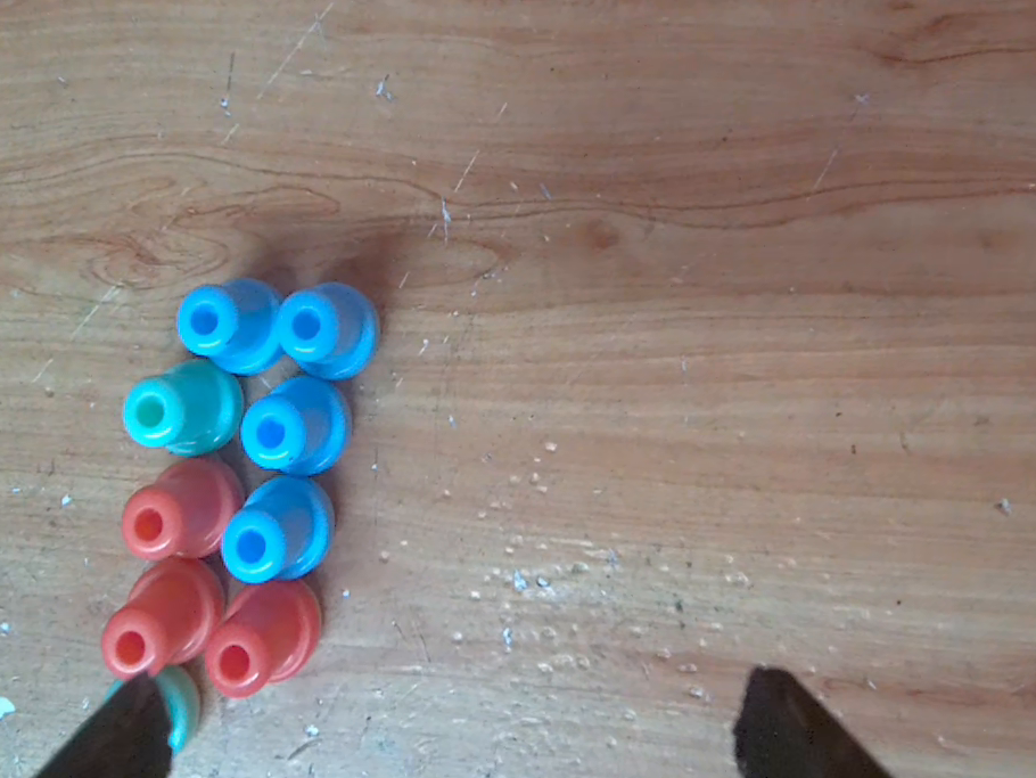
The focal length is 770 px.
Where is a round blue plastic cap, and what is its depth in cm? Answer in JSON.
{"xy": [223, 319], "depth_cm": 20.0}
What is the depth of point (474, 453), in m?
0.224
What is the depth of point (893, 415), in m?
0.212
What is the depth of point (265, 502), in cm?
20.4
